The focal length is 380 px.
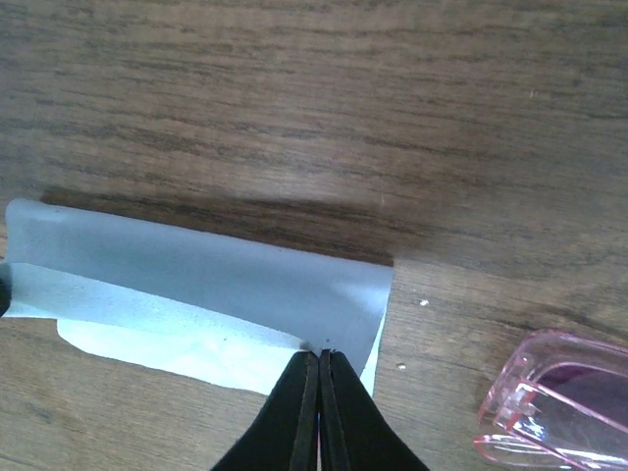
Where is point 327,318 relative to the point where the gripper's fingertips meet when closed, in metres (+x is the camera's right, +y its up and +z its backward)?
(0.003, 0.008, -0.027)

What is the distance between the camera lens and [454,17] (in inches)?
3.70

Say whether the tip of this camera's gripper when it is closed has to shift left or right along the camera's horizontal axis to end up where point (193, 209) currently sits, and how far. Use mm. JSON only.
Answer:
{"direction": "left", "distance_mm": 42}

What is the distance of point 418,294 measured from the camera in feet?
0.406

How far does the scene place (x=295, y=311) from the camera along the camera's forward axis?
0.123 m

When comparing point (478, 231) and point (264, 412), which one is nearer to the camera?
point (264, 412)

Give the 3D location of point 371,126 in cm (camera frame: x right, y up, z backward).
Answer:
(1.7, 3.1, -10.8)

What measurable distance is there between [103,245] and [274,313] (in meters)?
0.064

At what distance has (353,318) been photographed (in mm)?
122

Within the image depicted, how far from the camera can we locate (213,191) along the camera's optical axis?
0.127m

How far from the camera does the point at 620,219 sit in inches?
4.03

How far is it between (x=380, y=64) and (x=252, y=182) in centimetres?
5.1

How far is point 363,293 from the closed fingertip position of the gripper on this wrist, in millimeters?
34

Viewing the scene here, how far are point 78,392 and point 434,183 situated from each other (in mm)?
187

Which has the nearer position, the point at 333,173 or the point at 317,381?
the point at 317,381

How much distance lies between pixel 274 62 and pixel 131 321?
102 millimetres

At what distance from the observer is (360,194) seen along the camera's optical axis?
11.6cm

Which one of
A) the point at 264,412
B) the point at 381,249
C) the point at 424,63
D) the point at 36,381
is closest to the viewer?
the point at 264,412

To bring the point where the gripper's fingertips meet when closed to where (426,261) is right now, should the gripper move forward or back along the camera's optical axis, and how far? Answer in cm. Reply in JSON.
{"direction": "forward", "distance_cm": 2.4}

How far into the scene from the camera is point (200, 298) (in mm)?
127

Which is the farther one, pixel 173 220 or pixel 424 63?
pixel 173 220

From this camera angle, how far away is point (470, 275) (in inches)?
4.62

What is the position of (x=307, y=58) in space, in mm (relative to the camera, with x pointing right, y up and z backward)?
(-1, 49, -105)

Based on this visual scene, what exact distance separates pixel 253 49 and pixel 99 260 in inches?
3.37

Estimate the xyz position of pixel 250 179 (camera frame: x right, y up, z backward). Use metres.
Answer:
(-0.020, 0.018, -0.122)

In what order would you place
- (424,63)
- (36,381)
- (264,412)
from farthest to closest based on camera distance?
(36,381) → (424,63) → (264,412)

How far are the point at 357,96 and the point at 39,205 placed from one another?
4.69 inches
